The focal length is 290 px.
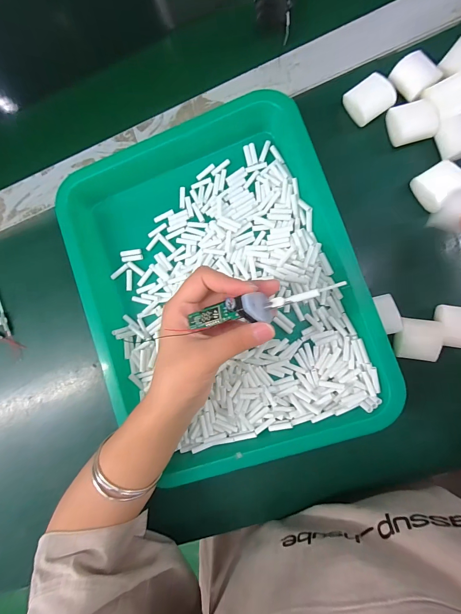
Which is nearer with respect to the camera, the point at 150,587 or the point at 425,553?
the point at 425,553

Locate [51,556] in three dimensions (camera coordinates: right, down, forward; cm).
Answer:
(-14.3, 20.0, 23.2)

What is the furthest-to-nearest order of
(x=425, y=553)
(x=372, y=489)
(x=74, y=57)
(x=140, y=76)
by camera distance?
(x=74, y=57)
(x=140, y=76)
(x=372, y=489)
(x=425, y=553)

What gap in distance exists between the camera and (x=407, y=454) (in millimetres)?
281

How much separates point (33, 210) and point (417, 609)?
47.6 centimetres

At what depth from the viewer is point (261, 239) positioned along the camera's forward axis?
29.5 centimetres

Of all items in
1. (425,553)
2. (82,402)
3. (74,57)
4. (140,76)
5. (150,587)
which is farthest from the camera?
(74,57)

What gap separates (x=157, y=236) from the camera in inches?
12.23

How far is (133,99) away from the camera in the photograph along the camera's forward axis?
2.022ft

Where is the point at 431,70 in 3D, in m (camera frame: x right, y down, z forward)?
(0.189, -0.222, 0.272)

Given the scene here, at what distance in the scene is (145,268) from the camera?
1.026 feet

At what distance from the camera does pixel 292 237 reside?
0.285 metres

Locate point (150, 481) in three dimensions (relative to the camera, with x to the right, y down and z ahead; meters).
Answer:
(-0.066, 0.144, 0.240)

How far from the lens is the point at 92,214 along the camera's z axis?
31.5 centimetres

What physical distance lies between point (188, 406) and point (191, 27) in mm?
702

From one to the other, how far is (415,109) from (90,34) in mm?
1065

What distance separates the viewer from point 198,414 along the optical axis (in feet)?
0.943

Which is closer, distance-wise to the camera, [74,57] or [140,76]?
[140,76]

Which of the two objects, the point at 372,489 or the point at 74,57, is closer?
the point at 372,489

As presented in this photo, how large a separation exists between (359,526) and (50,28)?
129.8 cm

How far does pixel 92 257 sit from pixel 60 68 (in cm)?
100.8

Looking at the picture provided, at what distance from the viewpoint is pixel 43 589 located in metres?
0.223

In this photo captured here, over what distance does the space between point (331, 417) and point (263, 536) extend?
0.124 meters
